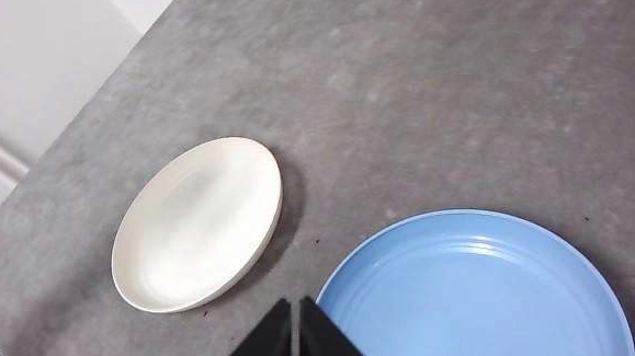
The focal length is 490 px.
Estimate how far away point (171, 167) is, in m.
0.568
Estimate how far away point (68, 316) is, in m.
0.534
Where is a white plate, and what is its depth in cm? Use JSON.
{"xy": [200, 224], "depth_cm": 51.5}
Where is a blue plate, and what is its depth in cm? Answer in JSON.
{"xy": [483, 314], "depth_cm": 32.9}
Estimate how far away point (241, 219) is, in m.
0.480
